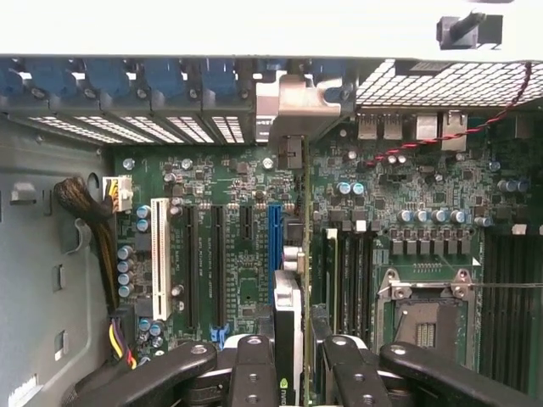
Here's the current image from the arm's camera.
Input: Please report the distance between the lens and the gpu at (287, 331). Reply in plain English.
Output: The camera is separated from the gpu at (287, 331) by 13.9 cm.
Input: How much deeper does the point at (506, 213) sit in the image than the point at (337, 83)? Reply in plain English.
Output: The front-to-back separation from the point at (337, 83) back to the point at (506, 213) is 12.3 cm.
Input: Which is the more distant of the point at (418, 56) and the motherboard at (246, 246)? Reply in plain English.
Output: Seen from the camera, of the point at (418, 56) and the motherboard at (246, 246) the further one is the motherboard at (246, 246).
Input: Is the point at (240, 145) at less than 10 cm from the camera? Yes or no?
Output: no
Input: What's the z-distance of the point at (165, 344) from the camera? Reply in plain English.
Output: The scene depth at the point at (165, 344) is 24.8 cm.
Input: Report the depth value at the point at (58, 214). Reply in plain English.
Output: From where the picture was taken, the point at (58, 214) is about 18.5 cm away.
